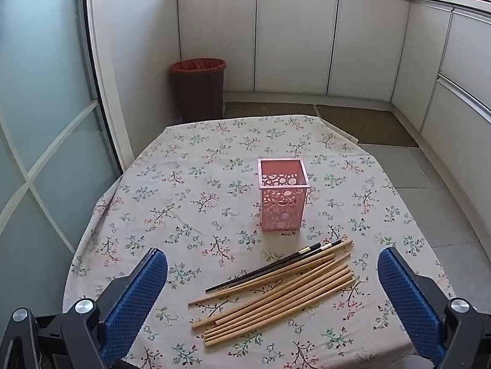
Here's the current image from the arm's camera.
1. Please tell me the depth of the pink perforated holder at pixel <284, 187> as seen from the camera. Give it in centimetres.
37.1
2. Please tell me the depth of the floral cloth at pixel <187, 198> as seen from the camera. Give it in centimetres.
46.8
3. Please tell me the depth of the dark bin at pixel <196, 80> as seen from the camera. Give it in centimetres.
107.3
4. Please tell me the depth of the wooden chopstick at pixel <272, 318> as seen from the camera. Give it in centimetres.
29.9
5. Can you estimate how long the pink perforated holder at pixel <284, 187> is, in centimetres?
11.2
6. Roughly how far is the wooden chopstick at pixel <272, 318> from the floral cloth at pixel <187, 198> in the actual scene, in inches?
10.6
